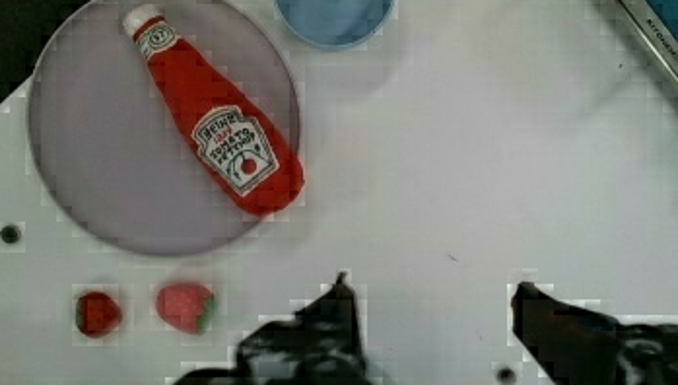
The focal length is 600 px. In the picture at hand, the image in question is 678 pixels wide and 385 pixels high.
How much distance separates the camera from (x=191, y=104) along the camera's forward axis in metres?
0.496

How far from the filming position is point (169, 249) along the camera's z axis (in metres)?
0.555

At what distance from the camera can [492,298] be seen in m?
0.565

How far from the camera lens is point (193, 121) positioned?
0.495 meters

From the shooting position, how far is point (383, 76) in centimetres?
56.8

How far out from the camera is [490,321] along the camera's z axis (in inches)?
22.17

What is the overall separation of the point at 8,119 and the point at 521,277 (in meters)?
0.500

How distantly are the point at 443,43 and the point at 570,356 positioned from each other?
1.504ft

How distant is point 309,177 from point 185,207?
0.392ft

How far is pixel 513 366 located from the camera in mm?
559

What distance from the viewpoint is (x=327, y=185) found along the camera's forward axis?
1.847ft

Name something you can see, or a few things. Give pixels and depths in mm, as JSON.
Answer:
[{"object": "plate", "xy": [84, 168], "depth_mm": 548}, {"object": "ketchup", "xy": [218, 135], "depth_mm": 487}]

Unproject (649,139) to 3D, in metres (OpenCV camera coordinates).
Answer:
(0.291, -0.050, 0.575)

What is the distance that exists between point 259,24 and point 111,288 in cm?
28.0

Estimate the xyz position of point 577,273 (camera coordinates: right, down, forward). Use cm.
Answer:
(22.3, 7.5, 56.7)
